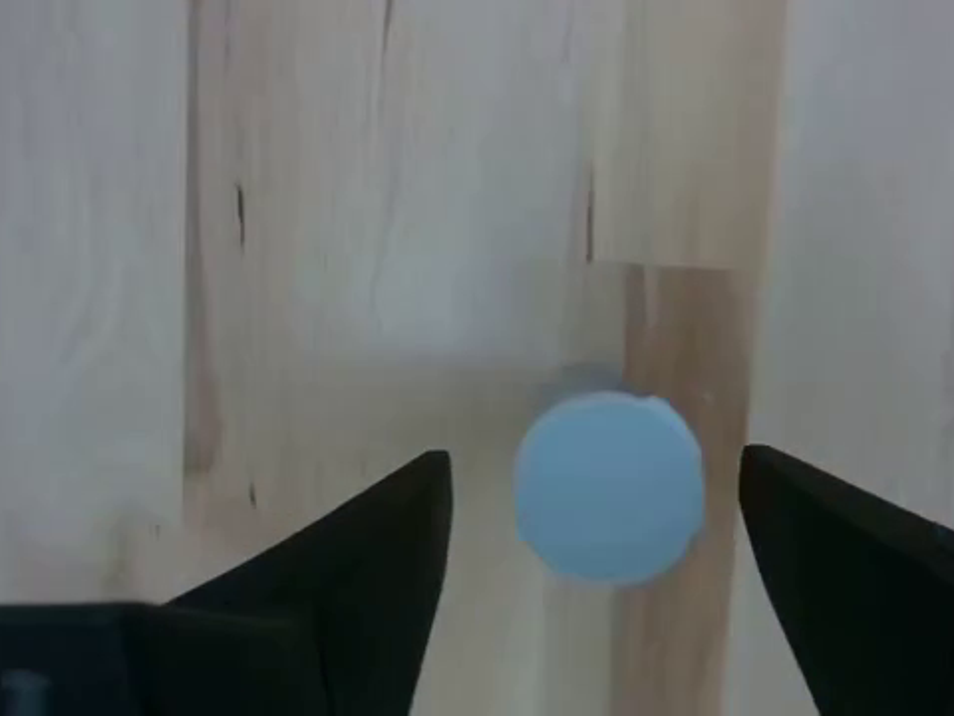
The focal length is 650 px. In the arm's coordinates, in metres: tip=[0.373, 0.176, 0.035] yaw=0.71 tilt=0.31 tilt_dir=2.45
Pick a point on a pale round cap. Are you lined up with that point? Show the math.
Pale round cap: at (607, 488)
Spot straight below the gripper: (592, 477)
Offset right in the image ≈ 0.001 m
Offset up in the image ≈ 0.003 m
Image right, in the arm's axes = (cos(yaw), sin(yaw)) = (cos(0.71), sin(0.71)) = (0.758, 0.652)
Image up, in the arm's axes = (-sin(yaw), cos(yaw)) = (-0.652, 0.758)
Move = offset right × image right + offset up × image up = 0.001 × (0.758, 0.652) + 0.003 × (-0.652, 0.758) = (-0.001, 0.003) m
Target = tip + move = (0.373, 0.176) + (-0.001, 0.003) = (0.372, 0.179) m
Distance to move = √((-0.001)² + 0.003²) = 0.003 m
Lined up (within 0.02 m)? 0.003 < 0.02, so yes
